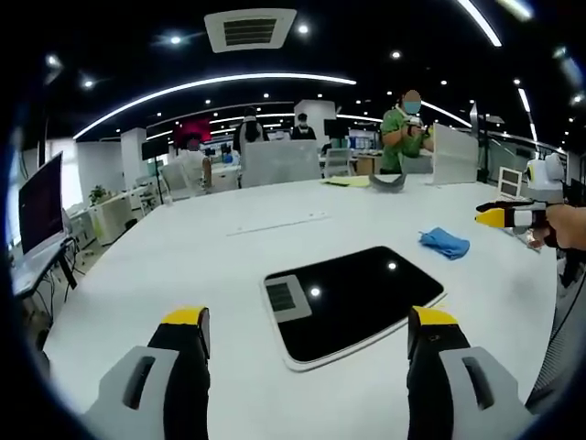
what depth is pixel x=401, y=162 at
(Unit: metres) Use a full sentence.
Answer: In camera coordinates, pixel x=401, y=162 has a depth of 1.377 meters.
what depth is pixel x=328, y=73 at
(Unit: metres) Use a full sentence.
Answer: In camera coordinates, pixel x=328, y=73 has a depth of 3.473 meters.
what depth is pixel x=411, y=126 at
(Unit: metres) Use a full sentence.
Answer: In camera coordinates, pixel x=411, y=126 has a depth of 1.147 meters.
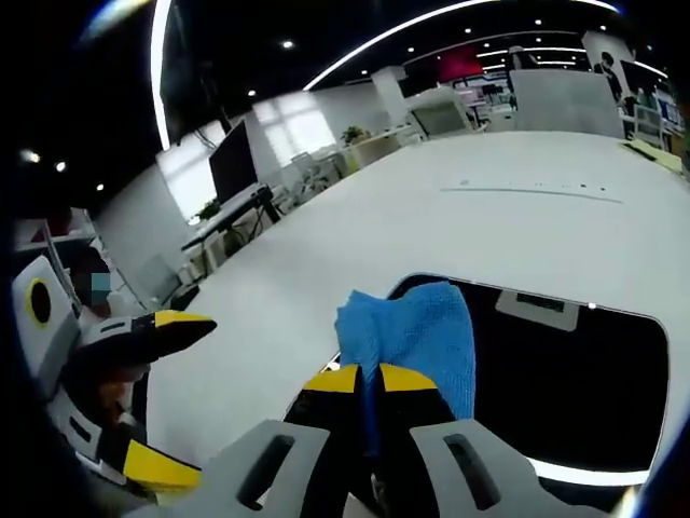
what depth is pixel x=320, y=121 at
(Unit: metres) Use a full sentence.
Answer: In camera coordinates, pixel x=320, y=121 has a depth of 4.202 meters.
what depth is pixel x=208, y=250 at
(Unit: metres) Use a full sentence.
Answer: In camera coordinates, pixel x=208, y=250 has a depth of 1.592 meters.
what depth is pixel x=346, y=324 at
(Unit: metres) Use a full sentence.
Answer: In camera coordinates, pixel x=346, y=324 has a depth of 0.140 meters.
